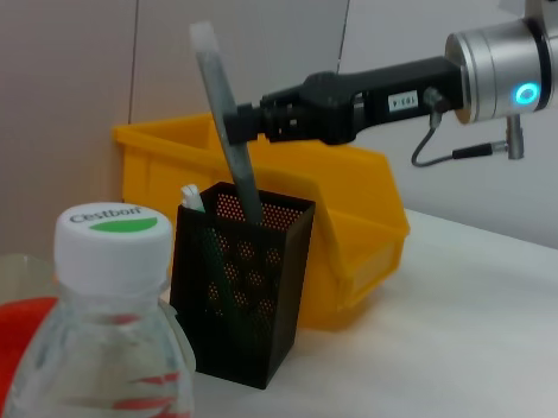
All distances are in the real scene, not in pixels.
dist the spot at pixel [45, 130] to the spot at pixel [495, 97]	12.0 inches.
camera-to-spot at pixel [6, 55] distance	18.5 inches.
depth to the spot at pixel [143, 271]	7.7 inches.
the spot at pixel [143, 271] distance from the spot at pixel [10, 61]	13.0 inches.
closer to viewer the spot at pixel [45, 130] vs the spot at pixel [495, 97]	The spot at pixel [495, 97].
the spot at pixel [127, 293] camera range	7.7 inches.
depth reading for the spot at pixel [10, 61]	18.7 inches.
